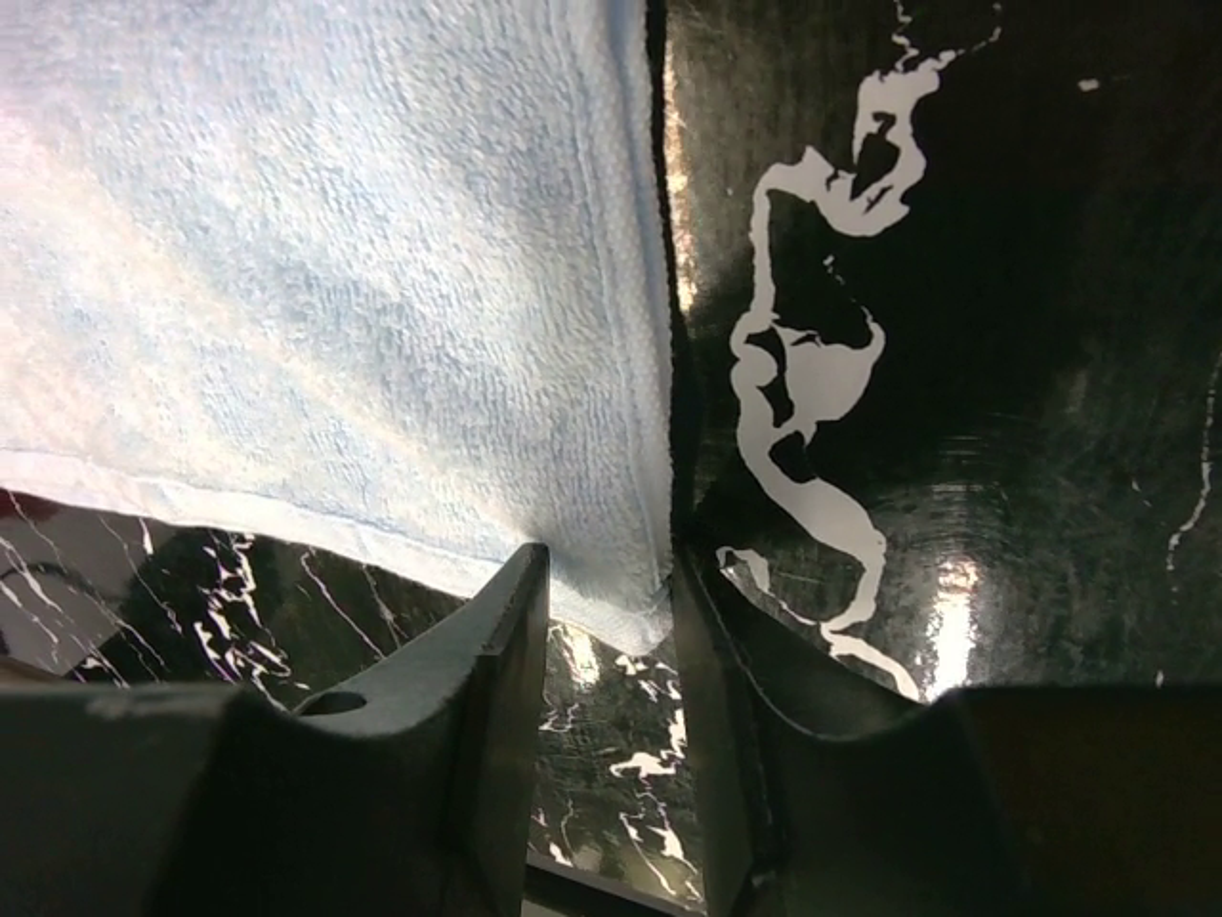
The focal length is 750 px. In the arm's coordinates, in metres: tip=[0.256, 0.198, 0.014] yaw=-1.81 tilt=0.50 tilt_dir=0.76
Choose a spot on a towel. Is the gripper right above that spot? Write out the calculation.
Towel: pixel (325, 249)
Where the gripper would land: (612, 560)
Error right in the image ≈ -0.055 m
Error up in the image ≈ 0.057 m
Image right, in the arm's axes = (cos(yaw), sin(yaw)) = (cos(-1.81), sin(-1.81)) = (-0.237, -0.972)
Image up, in the arm's axes = (-sin(yaw), cos(yaw)) = (0.972, -0.237)
Move = error right × image right + error up × image up = -0.055 × (-0.237, -0.972) + 0.057 × (0.972, -0.237) = (0.068, 0.040) m
New position = tip + move = (0.256, 0.198) + (0.068, 0.040) = (0.324, 0.238) m
Length of the move = √(0.068² + 0.040²) = 0.079 m
Lined up (within 0.02 m)? 0.079 ≥ 0.02, so no
